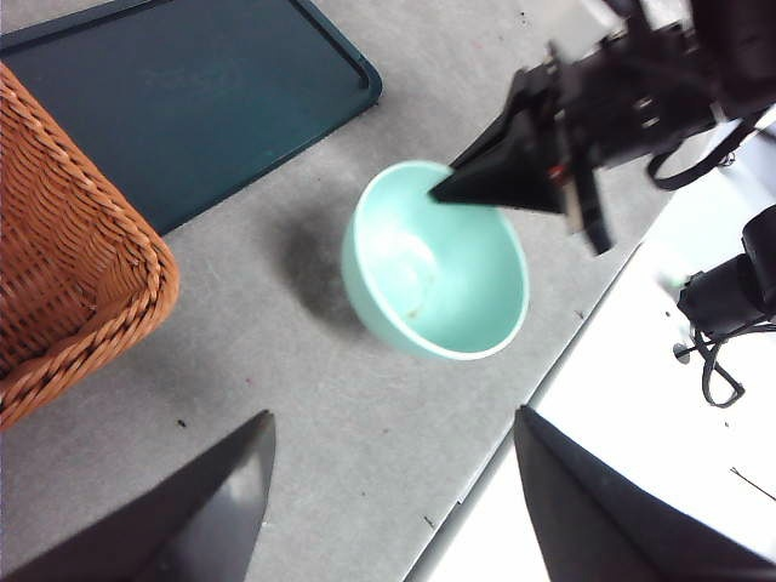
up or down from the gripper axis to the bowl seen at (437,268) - down
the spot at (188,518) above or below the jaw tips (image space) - below
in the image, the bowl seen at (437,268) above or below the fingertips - above
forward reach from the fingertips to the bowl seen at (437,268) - 260mm
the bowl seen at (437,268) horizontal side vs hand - right
